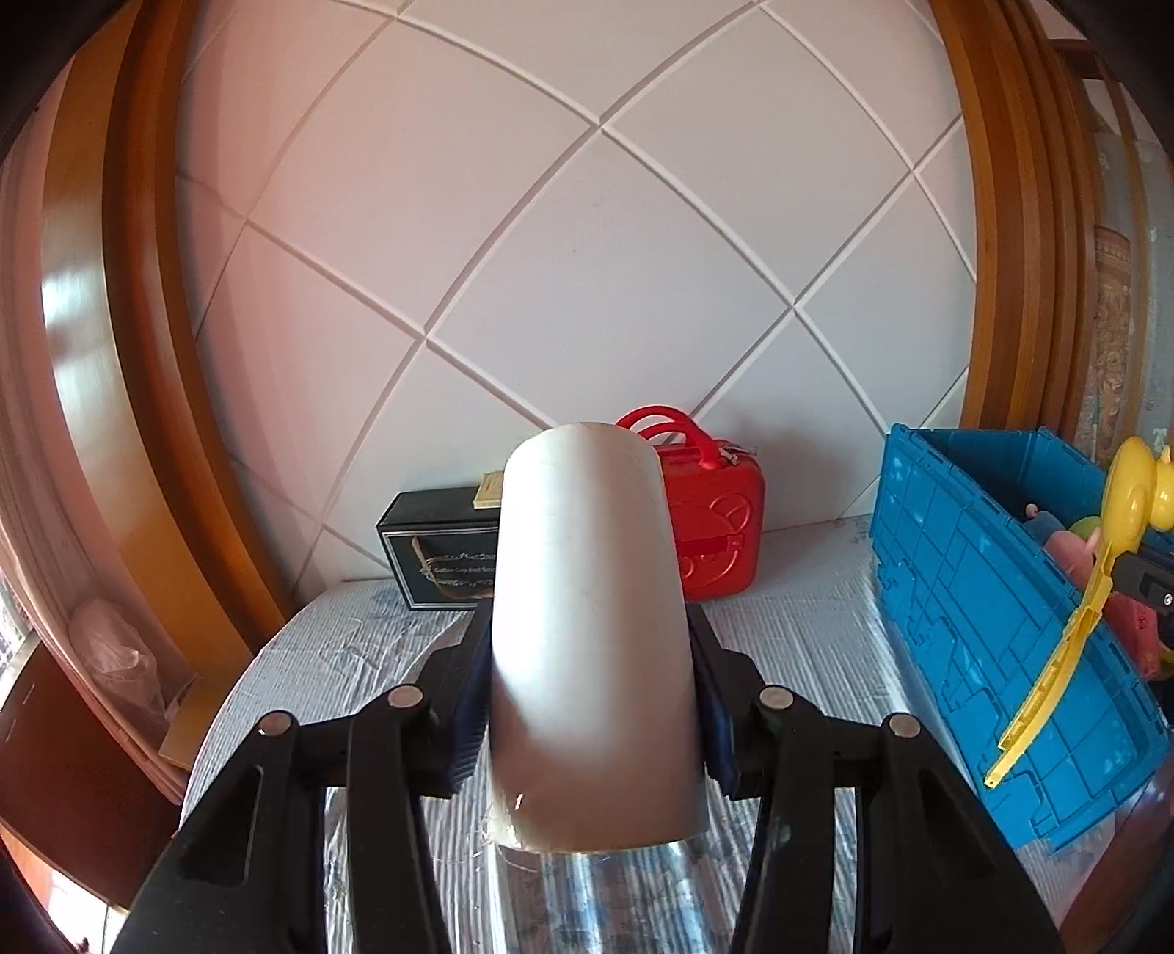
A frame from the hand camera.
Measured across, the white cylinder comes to 4.1 cm.
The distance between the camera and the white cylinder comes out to 8.1 cm.
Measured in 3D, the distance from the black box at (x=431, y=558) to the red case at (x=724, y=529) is 45.1 cm.
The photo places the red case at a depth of 62.2 cm.
